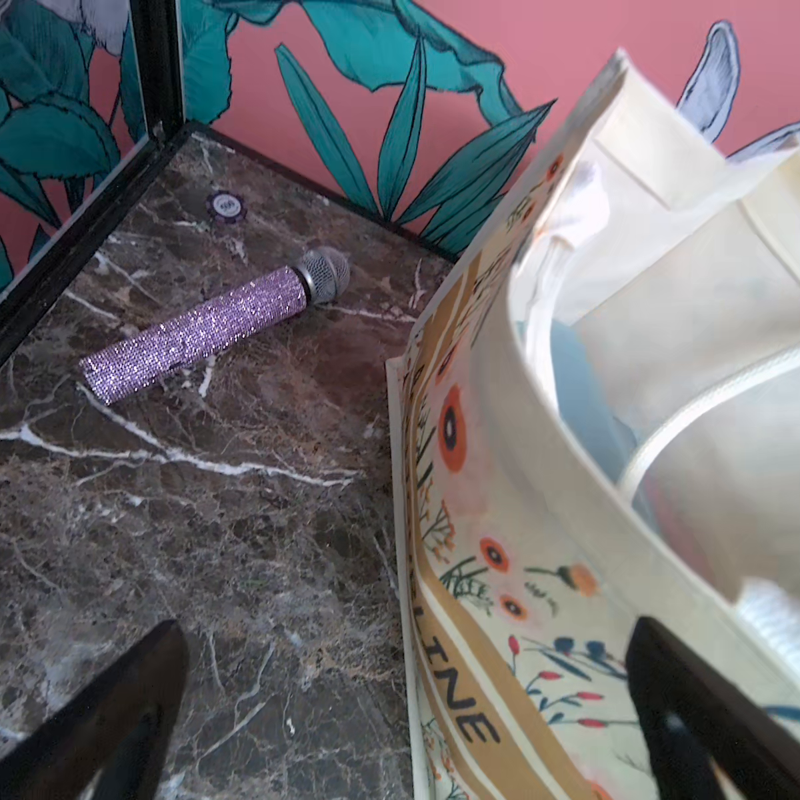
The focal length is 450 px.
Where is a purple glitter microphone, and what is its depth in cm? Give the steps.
Location: (220, 331)
Edge pixels: (89, 388), (348, 263)
Apparent size = sqrt((348 - 89)^2 + (388 - 263)^2) = 288 px
Physical size: about 23.5 cm
Depth = focal length * physical size / apparent size = 450 * 23.5 / 288 = 36.7 cm
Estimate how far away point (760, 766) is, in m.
0.060
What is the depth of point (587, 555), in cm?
12.1
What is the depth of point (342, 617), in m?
0.350
